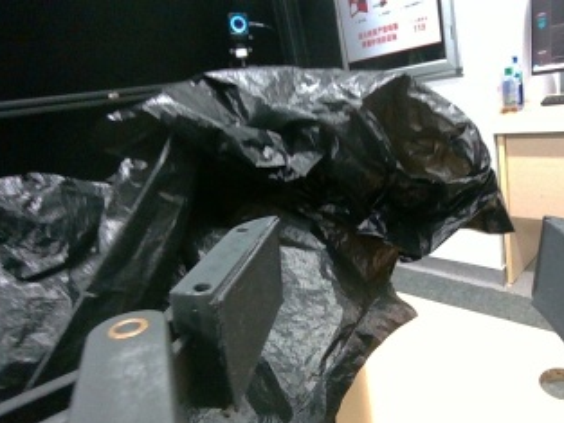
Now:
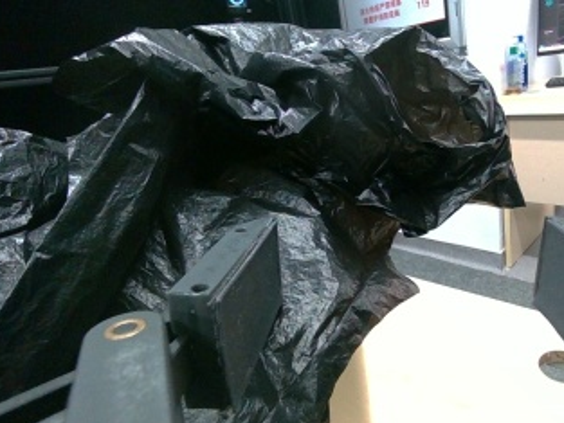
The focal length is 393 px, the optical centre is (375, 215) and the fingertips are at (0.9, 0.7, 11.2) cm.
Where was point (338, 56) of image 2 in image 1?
[337, 106]
